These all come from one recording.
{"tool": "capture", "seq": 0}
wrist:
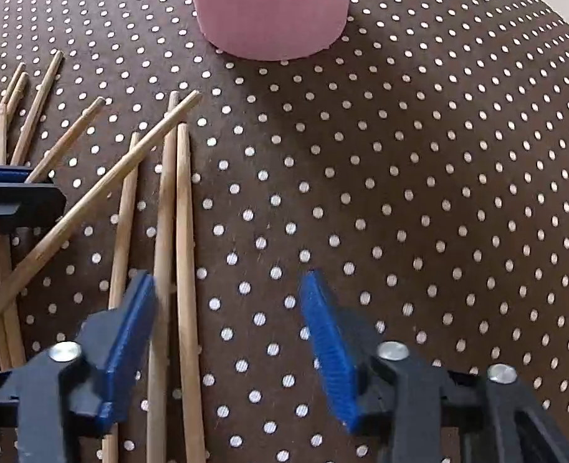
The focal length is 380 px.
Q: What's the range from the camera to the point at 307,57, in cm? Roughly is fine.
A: It's about 19 cm away.
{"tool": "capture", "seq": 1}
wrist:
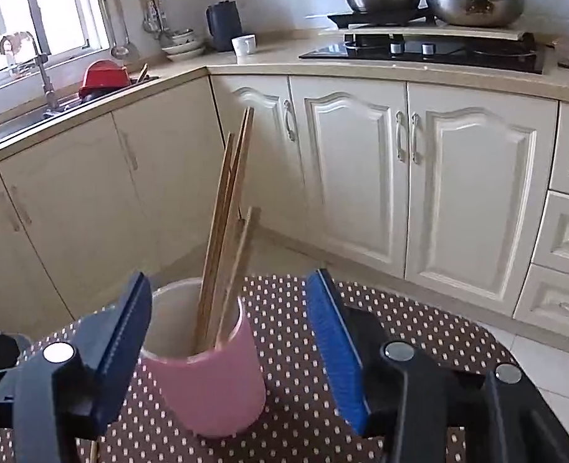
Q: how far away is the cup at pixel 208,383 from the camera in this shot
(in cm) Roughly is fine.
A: I'd estimate 25 cm.
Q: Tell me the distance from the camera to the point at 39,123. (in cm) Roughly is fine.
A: The camera is 108 cm from the point at 39,123.
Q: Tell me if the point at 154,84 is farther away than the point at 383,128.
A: Yes
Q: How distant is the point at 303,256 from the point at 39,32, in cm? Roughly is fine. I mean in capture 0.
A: ~22 cm
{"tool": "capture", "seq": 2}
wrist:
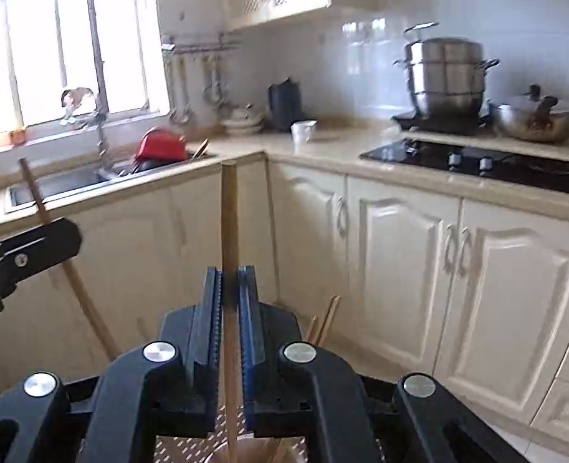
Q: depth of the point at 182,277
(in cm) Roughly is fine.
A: The depth is 146 cm.
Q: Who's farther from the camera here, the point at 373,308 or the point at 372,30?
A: The point at 372,30, by depth.
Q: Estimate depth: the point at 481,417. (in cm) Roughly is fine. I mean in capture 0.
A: About 7 cm.
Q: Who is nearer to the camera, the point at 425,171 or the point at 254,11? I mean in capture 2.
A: the point at 425,171
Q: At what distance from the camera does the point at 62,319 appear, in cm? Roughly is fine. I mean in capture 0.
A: Depth: 14 cm.
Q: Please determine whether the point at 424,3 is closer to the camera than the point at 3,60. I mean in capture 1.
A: Yes
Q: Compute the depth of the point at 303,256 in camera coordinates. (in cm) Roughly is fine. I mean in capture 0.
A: 16 cm.
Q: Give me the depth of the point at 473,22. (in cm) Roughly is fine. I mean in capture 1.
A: Around 87 cm.
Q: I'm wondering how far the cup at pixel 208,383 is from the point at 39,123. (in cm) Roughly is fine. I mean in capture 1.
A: The distance is about 123 cm.
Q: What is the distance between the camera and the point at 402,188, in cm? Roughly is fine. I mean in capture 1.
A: I'd estimate 115 cm.
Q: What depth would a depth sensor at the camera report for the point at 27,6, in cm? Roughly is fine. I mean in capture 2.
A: I'd say 130 cm.
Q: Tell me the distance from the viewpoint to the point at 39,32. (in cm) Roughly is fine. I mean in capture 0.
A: Its depth is about 19 cm.
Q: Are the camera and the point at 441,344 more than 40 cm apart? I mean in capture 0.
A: No
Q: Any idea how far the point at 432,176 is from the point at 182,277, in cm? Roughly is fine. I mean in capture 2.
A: ~97 cm
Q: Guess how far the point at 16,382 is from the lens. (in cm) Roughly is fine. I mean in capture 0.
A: 7 cm from the camera.
